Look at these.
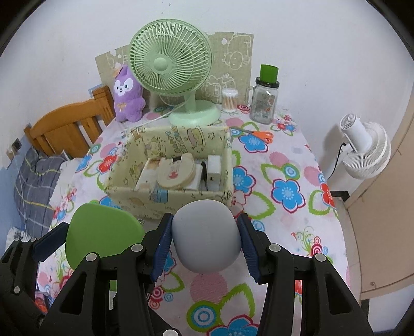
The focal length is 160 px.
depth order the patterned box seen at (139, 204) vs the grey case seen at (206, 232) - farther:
The patterned box
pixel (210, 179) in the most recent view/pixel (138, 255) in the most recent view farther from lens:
Pixel (210, 179) in the most recent view
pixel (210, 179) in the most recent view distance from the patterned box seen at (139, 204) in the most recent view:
0.136m
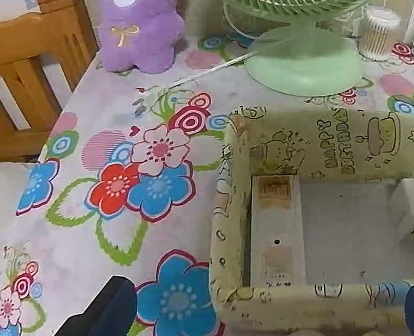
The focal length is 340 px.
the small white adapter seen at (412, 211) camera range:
0.244m
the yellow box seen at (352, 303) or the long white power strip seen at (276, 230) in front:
The yellow box
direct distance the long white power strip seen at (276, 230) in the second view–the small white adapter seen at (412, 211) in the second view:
0.120m
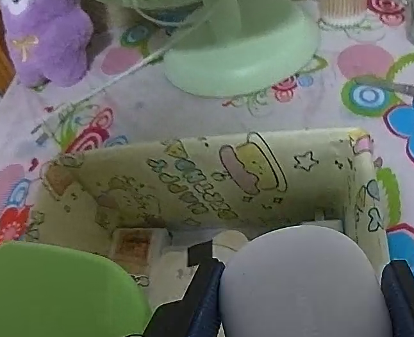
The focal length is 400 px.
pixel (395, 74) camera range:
0.342m
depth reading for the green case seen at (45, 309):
0.129m
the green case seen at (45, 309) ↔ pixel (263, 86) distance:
0.299m
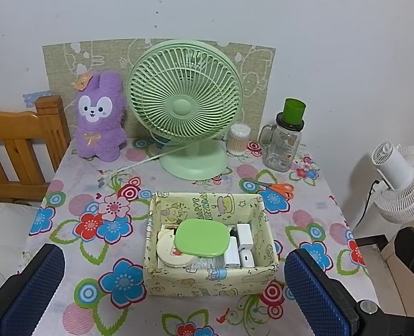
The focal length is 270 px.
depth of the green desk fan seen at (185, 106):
0.459m
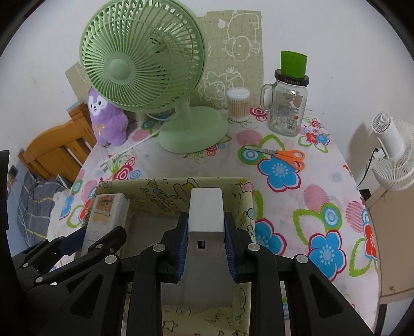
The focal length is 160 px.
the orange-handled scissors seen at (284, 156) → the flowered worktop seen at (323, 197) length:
0.111m
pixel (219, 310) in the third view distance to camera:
0.110m
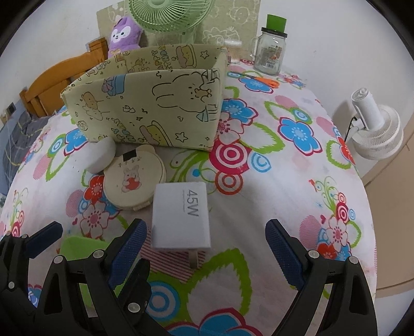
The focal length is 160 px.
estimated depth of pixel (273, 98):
0.272m
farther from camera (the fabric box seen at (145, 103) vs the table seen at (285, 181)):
The table
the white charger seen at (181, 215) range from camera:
0.119m
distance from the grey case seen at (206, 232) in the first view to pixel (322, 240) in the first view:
0.274m
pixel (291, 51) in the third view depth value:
0.378m
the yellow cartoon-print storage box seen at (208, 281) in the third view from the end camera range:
0.358m
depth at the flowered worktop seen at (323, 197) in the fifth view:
0.223m
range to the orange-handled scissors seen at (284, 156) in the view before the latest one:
0.288m
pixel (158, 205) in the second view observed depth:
0.337m
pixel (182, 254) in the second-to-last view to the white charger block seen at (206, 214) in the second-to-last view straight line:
0.041m
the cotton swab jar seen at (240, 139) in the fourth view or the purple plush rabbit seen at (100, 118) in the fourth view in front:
The purple plush rabbit
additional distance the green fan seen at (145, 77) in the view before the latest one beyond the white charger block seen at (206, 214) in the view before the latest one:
0.053m
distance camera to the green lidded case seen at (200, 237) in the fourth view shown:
0.437m
